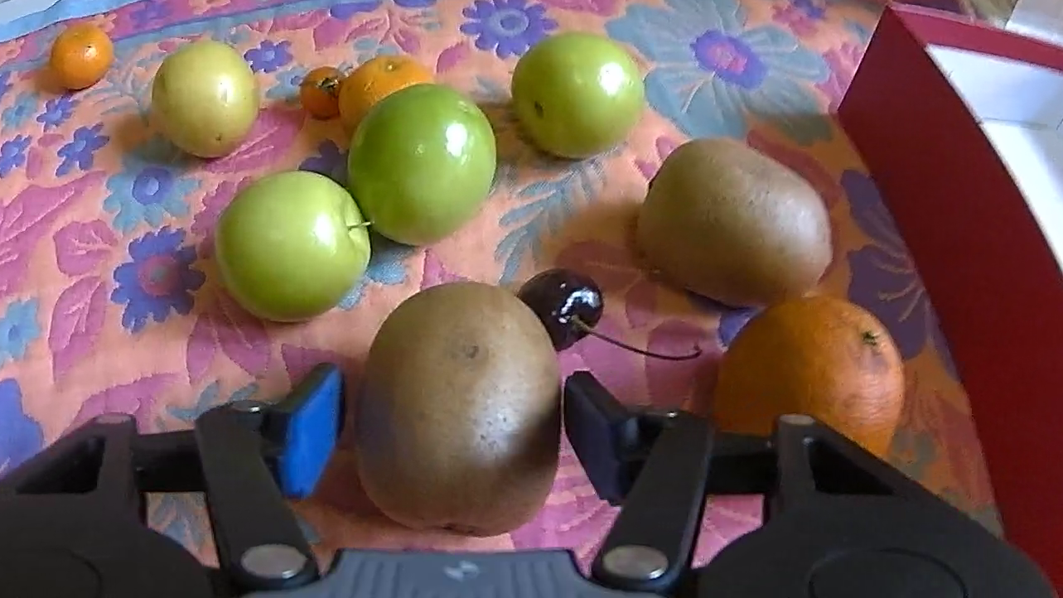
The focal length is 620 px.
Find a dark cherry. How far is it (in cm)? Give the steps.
Pixel: (567, 305)
Endpoints: (544, 272), (587, 332)
Size in pixels = sqrt((587 - 544)^2 + (332 - 272)^2) = 74 px
Actual size: about 2.3 cm
Distance from the camera = focal length * actual size / size in pixels = 620 * 2.3 / 74 = 19.3 cm
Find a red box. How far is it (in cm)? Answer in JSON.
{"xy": [953, 176], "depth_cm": 18.4}
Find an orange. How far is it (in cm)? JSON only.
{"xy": [812, 367], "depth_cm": 13.7}
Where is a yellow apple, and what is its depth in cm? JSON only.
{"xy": [205, 98], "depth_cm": 22.1}
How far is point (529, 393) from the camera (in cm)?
14.0
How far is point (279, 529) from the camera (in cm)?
6.2
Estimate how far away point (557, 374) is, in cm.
15.0
